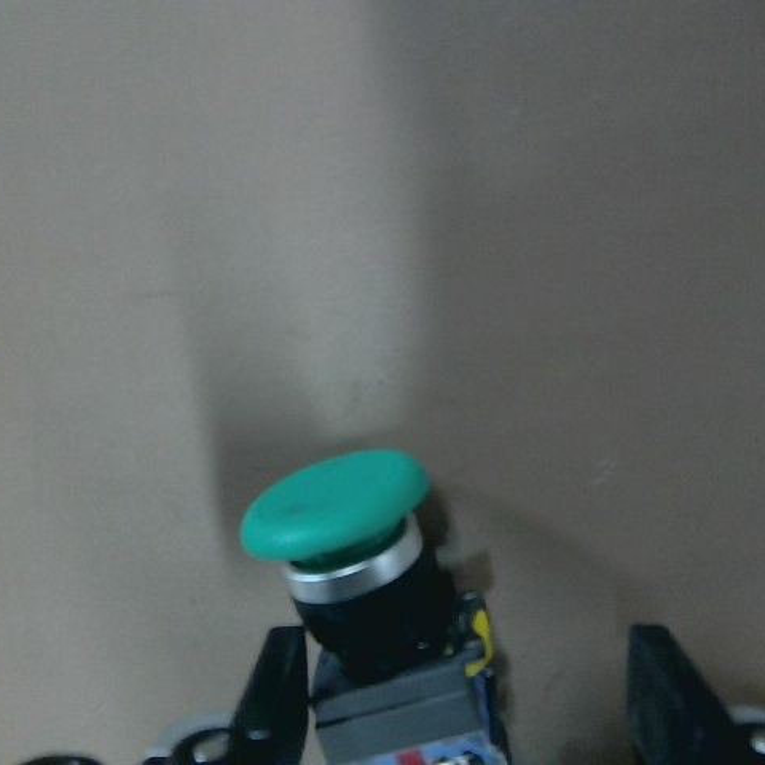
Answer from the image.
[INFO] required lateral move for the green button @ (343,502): Left
